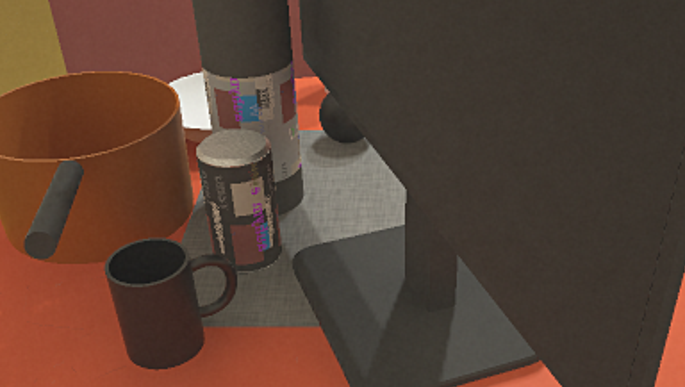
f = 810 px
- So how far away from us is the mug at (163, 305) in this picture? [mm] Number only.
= 628
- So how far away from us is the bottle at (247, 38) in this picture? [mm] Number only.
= 749
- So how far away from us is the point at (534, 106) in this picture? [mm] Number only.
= 431
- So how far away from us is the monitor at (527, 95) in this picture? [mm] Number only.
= 437
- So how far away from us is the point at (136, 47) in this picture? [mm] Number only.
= 1323
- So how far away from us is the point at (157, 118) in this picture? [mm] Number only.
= 905
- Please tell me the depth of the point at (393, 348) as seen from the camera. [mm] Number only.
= 653
